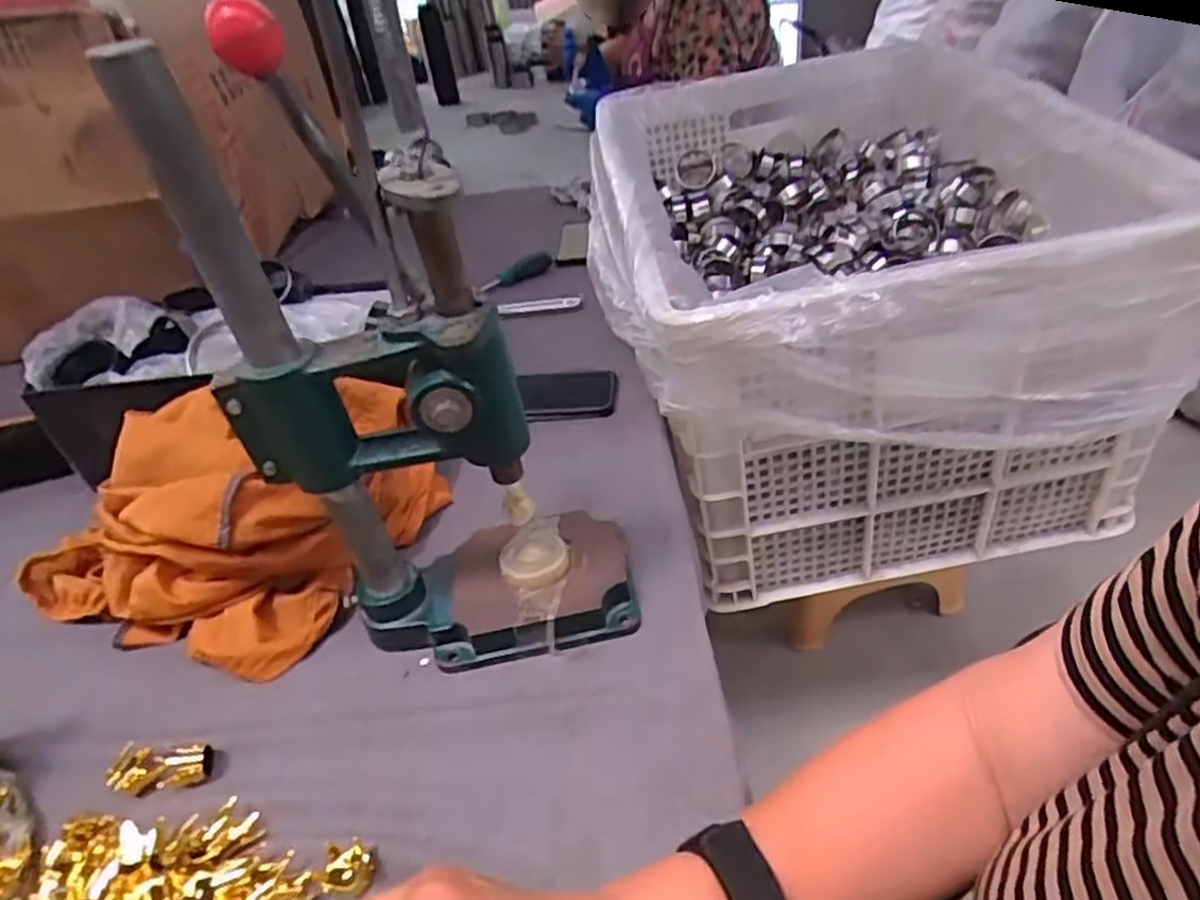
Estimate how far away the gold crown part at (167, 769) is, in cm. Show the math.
Edges: (106, 772), (213, 772)
Actual span ~ 7.1 cm
Span in the image = 213 - 106 = 107 px
Focal length ~ 740 px
Distance = focal length * actual span / span in the image = 740 * 7.1 / 107 = 49.1 cm
